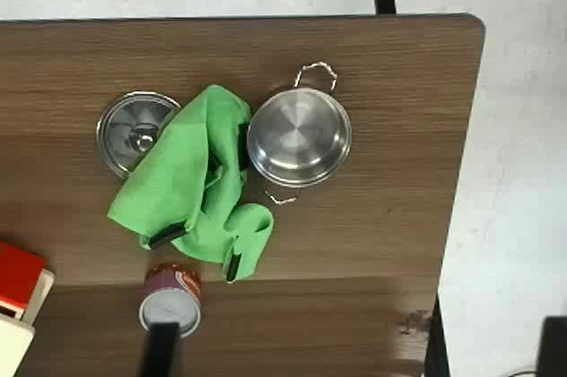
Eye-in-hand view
Prompt: Would a 1 inch slot accommodate the metal lid widthwise?
Response: no

Prompt: How wide does the hand have to open to take the metal pot? Answer in inches.
Response: 4.0 inches

Prompt: What's the biggest dimension of the metal lid? Answer in inches.
Response: 3.3 inches

Prompt: What's the as-the-crow-flies distance from the metal lid at [135, 131] to the metal pot at [300, 138]? Answer in inches.
Response: 6.3 inches

Prompt: how far away is the metal pot from the camera in this shot
Answer in inches.
Response: 25.3 inches

